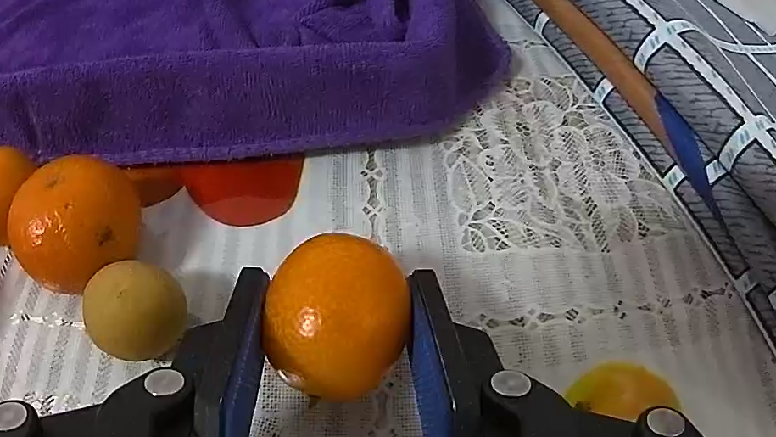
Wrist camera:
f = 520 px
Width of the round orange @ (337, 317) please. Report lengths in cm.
roughly 3.0 centimetres
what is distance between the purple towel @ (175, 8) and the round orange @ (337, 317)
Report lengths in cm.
It comes to 18.1 centimetres.
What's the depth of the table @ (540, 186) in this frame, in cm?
Somewhere near 15.7 centimetres.
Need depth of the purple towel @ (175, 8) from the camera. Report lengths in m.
Roughly 0.229 metres from the viewpoint.
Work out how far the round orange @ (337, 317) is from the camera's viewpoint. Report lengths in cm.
9.7 centimetres.
